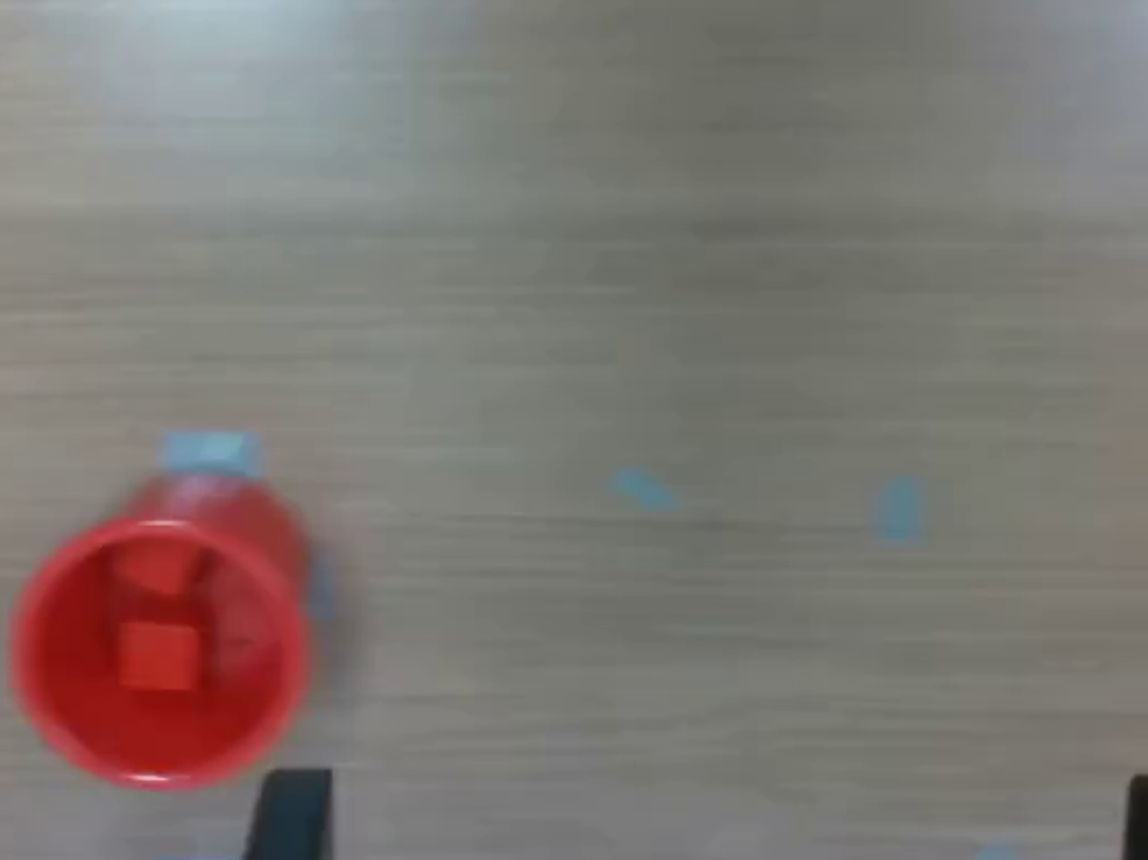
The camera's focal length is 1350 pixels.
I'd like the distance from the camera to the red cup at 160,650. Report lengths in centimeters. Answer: 48.6 centimeters.
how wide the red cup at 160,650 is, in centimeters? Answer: 9.2 centimeters.
